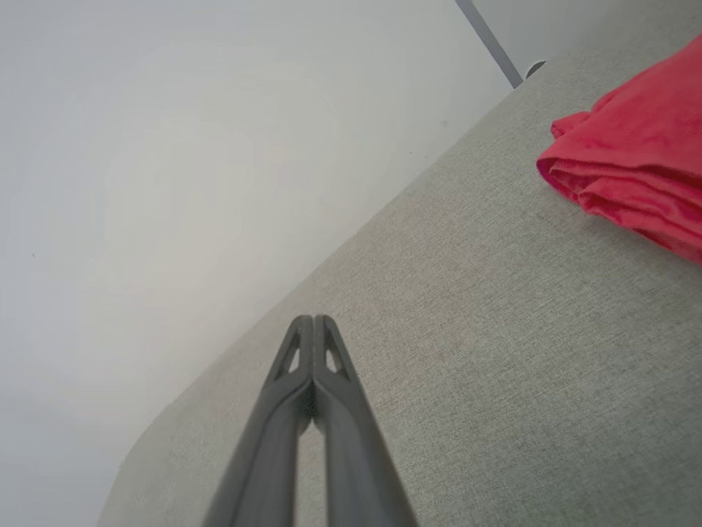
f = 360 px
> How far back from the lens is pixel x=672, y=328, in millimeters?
The depth is 155 millimeters.
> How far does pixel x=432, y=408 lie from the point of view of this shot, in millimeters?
Estimated at 202 millimeters.
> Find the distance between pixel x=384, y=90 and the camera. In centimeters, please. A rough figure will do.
About 56 centimeters.
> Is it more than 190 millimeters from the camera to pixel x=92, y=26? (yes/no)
yes
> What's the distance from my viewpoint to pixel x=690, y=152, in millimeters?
Pixel x=690, y=152 sits about 155 millimeters away.
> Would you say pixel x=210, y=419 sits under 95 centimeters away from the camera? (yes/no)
yes
